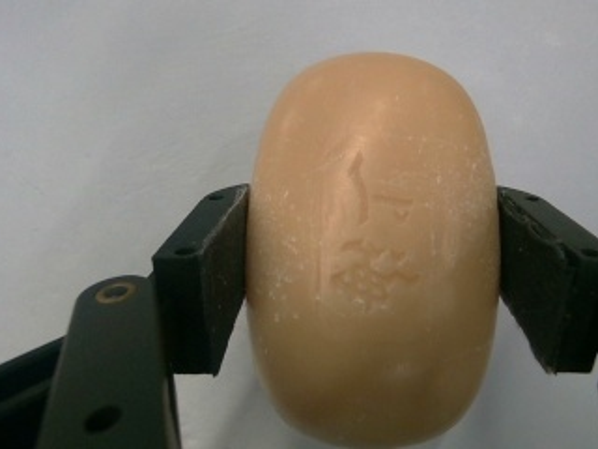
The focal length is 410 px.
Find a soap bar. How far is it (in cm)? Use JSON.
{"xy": [372, 212], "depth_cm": 8.2}
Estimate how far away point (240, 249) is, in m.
0.093
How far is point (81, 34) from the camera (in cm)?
14.4
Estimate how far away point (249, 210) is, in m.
0.097
